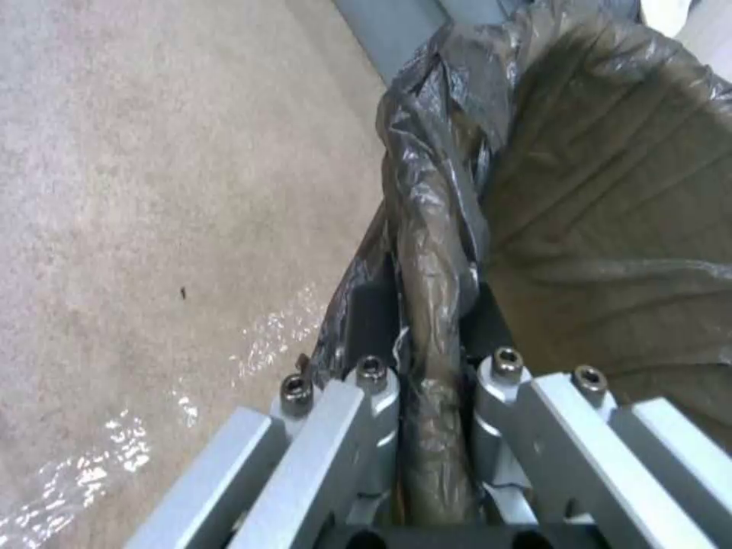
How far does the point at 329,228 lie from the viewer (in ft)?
1.817

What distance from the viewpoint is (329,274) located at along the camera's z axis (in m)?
0.524

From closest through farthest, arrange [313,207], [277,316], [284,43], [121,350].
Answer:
[121,350] < [277,316] < [313,207] < [284,43]

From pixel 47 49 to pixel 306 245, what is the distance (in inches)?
14.51

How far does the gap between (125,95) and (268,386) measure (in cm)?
34.7

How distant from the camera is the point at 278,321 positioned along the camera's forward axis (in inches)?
18.23

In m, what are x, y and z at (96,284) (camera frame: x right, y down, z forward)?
(-0.282, 0.005, 0.388)

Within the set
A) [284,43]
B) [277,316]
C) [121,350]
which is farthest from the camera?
[284,43]

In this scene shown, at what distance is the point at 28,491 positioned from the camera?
308 millimetres

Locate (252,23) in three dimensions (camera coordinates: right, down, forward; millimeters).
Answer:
(-195, -330, 640)

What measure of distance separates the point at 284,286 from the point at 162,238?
15.0cm

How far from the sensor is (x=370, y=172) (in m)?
0.635

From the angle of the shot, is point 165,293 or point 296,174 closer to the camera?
point 165,293

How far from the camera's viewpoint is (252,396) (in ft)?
1.357

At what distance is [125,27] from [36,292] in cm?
32.3

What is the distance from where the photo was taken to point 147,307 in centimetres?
40.1

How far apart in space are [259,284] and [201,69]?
0.281m

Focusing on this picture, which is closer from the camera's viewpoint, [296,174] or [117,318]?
[117,318]

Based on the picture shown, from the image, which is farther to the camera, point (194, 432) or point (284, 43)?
point (284, 43)

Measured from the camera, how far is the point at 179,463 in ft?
1.185

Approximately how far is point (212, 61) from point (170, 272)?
287mm

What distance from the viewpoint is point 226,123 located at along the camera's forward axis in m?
0.539

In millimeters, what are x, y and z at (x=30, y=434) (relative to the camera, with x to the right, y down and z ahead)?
(-290, 102, 320)
